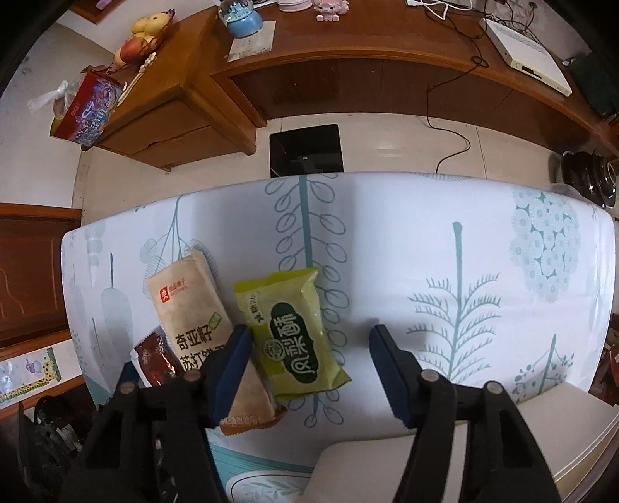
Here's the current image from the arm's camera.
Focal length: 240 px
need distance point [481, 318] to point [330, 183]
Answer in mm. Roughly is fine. 118 mm
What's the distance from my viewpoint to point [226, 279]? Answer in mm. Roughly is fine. 137 mm
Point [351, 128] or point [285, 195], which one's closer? point [285, 195]
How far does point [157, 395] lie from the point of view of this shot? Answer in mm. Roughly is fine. 65 mm
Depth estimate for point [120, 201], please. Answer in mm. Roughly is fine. 982 mm
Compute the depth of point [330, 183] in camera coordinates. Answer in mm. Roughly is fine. 123 mm
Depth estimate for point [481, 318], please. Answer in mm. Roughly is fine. 110 mm
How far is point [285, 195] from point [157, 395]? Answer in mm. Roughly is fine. 116 mm
